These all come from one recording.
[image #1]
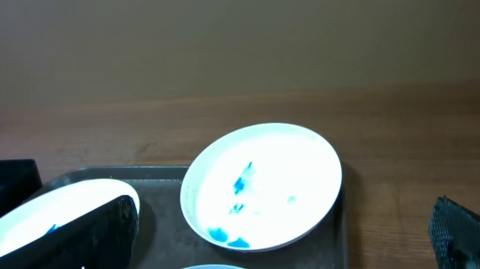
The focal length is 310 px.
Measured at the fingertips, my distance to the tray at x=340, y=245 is 22 cm.
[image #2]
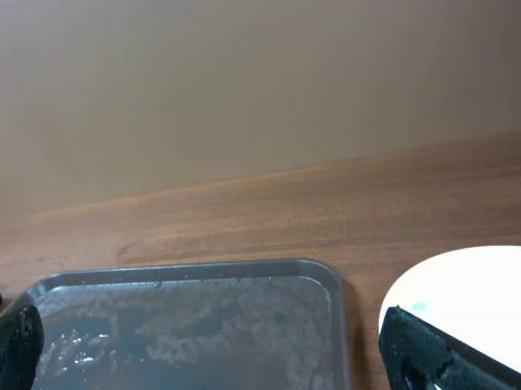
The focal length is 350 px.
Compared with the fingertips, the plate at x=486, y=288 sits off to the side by 22 cm to the right.
